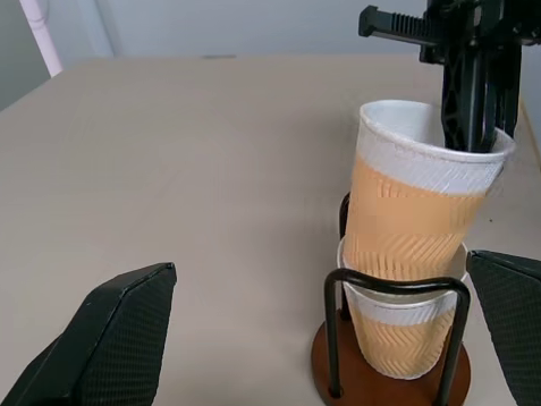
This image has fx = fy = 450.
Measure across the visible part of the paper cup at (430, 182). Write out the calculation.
True span ~ 8.6 cm
Edges: (418, 279), (439, 113)
Span in the image = sqrt((439 - 418)**2 + (279 - 113)**2) = 167 px
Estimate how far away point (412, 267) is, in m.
0.210
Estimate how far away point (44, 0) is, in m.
0.882
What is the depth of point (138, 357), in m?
0.079
